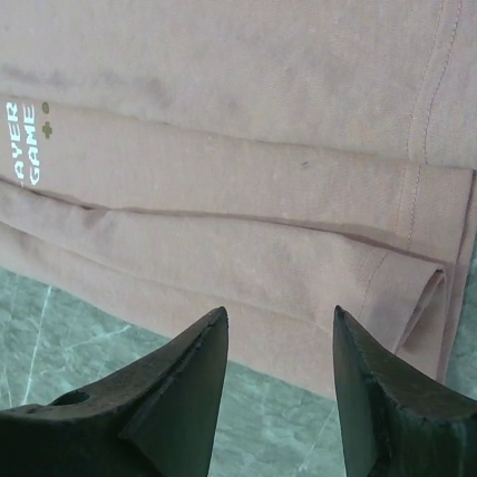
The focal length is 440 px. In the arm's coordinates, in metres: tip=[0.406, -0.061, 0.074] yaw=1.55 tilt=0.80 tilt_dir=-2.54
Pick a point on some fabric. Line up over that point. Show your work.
Fabric: pixel (230, 200)
Spot straight below the gripper: (341, 283)
Gap right in the picture ≈ -0.067 m
Gap up in the picture ≈ 0.032 m
Picture right, in the arm's axes = (cos(yaw), sin(yaw)) = (cos(1.55), sin(1.55)) = (0.021, 1.000)
Picture up, in the arm's axes = (-sin(yaw), cos(yaw)) = (-1.000, 0.021)
Move = gap right × picture right + gap up × picture up = -0.067 × (0.021, 1.000) + 0.032 × (-1.000, 0.021) = (-0.033, -0.066) m
Goal = tip + move = (0.406, -0.061) + (-0.033, -0.066) = (0.373, -0.127) m
Length of the move = √((-0.033)² + (-0.066)²) = 0.074 m
Lined up already (within 0.02 m)? 0.074 ≥ 0.02, so no
